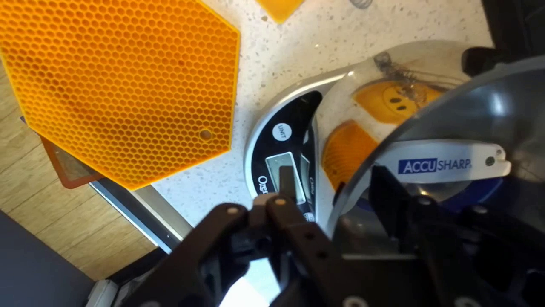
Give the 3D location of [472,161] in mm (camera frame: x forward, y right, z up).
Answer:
(226, 143, -5)

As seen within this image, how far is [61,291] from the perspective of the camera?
1.310 m

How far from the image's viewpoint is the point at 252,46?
0.790 feet

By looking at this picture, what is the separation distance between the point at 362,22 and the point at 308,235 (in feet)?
0.654

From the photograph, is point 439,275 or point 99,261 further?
point 99,261

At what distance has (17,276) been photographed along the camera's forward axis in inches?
46.64

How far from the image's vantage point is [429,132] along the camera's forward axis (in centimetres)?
23.1

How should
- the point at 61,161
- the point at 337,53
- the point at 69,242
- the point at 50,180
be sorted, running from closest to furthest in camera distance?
the point at 337,53 < the point at 61,161 < the point at 50,180 < the point at 69,242

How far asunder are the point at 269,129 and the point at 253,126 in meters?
0.025

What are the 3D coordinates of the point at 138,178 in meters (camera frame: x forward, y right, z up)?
(0.274, -0.119, -0.021)

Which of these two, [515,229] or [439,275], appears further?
[515,229]

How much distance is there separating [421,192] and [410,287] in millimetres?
169

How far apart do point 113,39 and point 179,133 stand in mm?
83

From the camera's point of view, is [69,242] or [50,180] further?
[69,242]

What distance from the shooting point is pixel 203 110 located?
252 millimetres

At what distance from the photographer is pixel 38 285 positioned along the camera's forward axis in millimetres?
1238

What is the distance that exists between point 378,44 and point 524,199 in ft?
0.516

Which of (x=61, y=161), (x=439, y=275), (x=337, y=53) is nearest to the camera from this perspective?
(x=439, y=275)

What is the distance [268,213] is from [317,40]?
169 mm

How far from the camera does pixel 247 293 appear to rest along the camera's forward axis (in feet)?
1.154

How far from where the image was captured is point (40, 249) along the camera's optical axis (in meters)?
1.322

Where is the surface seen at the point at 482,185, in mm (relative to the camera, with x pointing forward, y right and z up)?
(236, 157, -23)

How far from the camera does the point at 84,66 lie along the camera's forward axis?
0.231 metres
